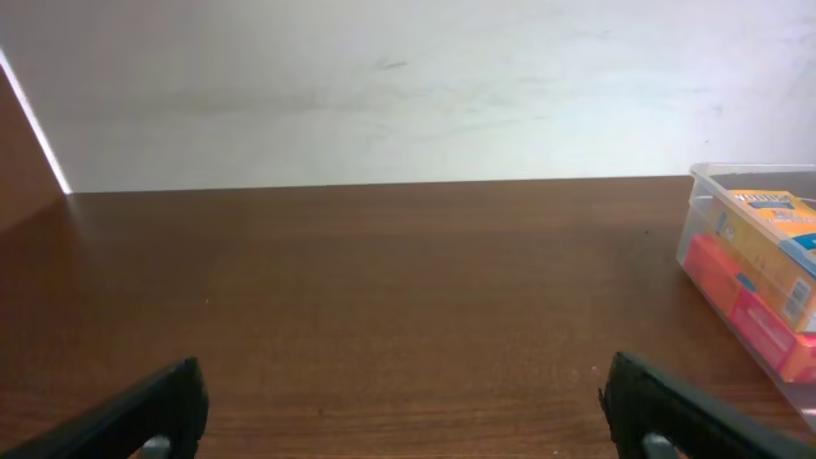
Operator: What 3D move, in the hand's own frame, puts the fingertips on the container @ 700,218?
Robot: 272 mm right, 86 mm down, 278 mm forward
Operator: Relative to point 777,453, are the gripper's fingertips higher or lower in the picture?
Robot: higher
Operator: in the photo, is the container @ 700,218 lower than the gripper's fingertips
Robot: no
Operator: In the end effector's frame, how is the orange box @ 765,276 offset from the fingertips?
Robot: 265 mm right, 92 mm down, 188 mm forward
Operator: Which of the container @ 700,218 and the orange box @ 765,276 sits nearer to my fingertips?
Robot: closer: the orange box
